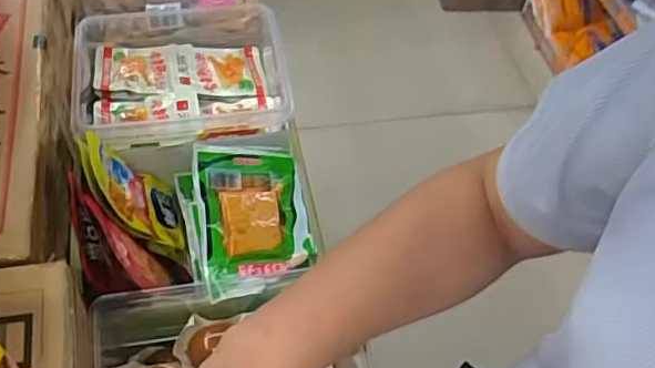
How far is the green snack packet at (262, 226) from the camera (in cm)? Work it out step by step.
Opposite edges: (224, 140), (224, 293)
Physical size ≈ 12.9 cm
Size in the image = 293 − 140 = 153 px
Focal length ≈ 640 px
Distance = focal length × physical size / size in the image = 640 × 12.9 / 153 = 54.0 cm
